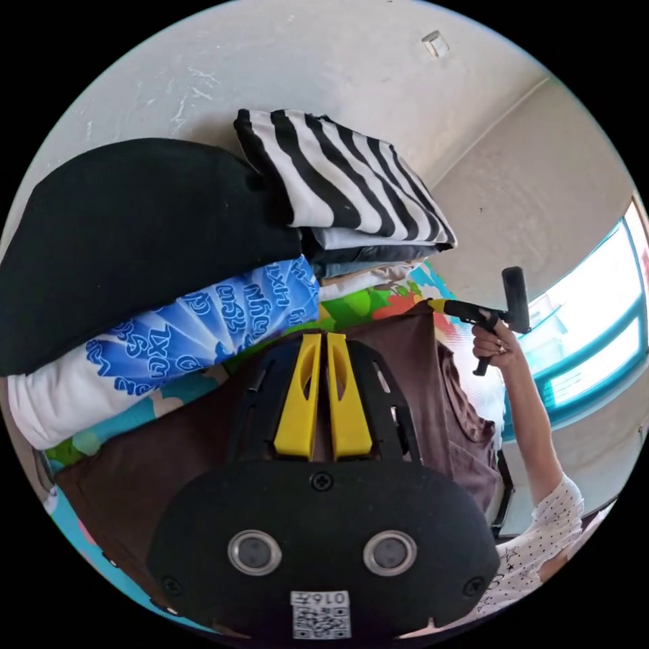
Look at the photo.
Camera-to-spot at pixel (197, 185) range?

Approx. 11.5 cm.

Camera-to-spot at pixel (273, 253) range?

Approx. 15.1 cm.

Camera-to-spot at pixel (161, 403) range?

Approx. 16.1 cm.

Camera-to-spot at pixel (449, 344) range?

Approx. 46.1 cm.

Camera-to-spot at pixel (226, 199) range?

Approx. 12.1 cm.

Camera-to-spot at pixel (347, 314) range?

Approx. 35.3 cm.

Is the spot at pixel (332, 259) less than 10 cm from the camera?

Nope.

